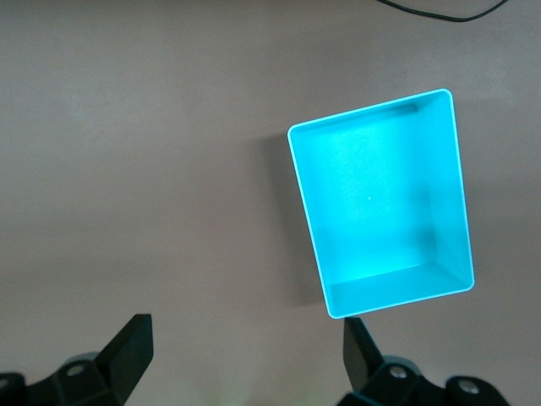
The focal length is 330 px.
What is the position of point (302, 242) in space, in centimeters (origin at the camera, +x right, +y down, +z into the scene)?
(5.6, 7.1, 61.4)

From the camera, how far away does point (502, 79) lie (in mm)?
548

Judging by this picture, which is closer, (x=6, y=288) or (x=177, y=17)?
(x=177, y=17)

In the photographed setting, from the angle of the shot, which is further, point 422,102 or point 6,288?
point 6,288

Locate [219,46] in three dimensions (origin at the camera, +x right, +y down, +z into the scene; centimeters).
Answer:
(-8.9, -26.5, 54.5)

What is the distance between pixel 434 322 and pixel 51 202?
0.773 m

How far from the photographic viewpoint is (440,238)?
585 millimetres

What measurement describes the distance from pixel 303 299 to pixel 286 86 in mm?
397

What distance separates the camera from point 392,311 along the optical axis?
0.639m

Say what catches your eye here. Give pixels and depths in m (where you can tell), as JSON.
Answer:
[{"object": "turquoise bin", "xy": [372, 203], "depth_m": 0.594}, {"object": "cable", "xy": [449, 19]}]

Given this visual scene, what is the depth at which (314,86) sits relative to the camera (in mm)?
556

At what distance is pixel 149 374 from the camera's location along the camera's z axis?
26.79 inches

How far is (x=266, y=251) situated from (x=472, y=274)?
347 mm

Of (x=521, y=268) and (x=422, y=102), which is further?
(x=521, y=268)

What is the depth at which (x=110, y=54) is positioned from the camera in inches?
21.68

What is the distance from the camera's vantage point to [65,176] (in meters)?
0.596

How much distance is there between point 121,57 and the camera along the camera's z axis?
0.551 metres

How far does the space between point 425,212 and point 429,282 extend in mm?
125
